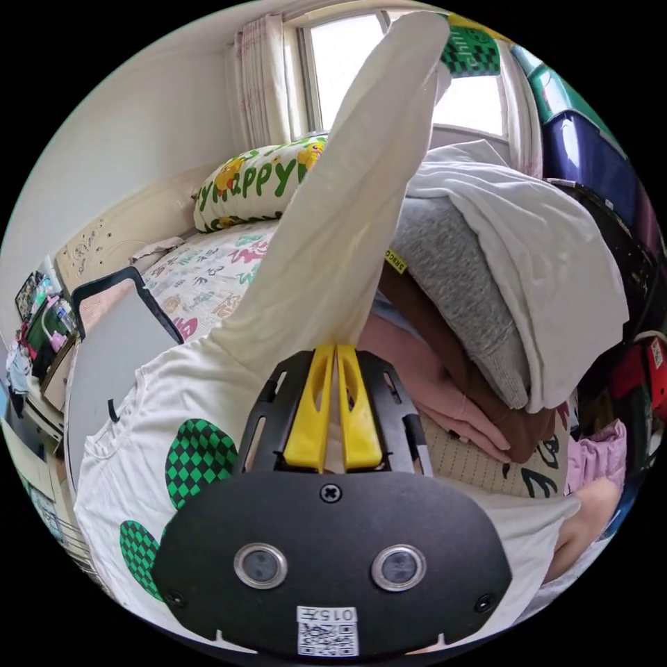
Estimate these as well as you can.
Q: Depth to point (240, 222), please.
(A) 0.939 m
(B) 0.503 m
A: (A)
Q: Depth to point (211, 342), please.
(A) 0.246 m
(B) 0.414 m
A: (A)
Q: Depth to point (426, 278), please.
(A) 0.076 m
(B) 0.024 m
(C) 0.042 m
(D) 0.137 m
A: (D)
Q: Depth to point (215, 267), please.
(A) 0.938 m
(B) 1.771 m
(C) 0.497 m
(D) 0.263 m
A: (C)
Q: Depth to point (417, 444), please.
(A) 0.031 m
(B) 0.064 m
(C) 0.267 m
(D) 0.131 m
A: (B)
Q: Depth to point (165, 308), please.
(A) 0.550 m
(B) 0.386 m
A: (B)
